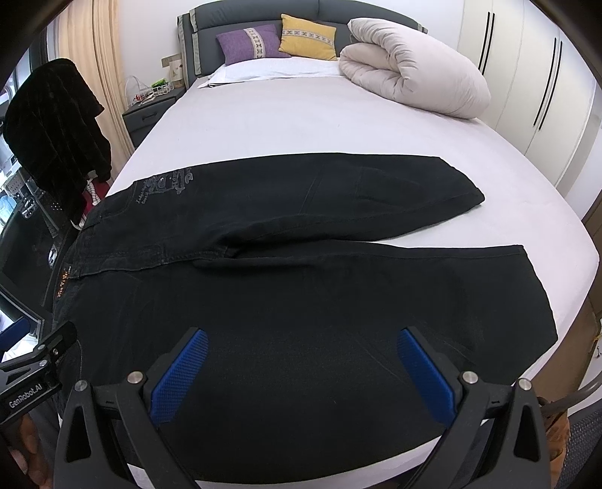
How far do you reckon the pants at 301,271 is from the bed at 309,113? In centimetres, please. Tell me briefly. Around 57 centimeters, point to point.
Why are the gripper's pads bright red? The gripper's pads are actually blue, not red.
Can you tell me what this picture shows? It shows a bedroom where a pair of black pants is spread out on a bed with pale bedding, with two gripper tools with blue pads in the foreground and pillows, a rolled quilt and a white wardrobe farther back.
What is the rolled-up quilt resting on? The rolled-up quilt is resting on the bed, near the headboard.
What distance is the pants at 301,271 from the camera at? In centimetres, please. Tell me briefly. Approximately 27 centimeters.
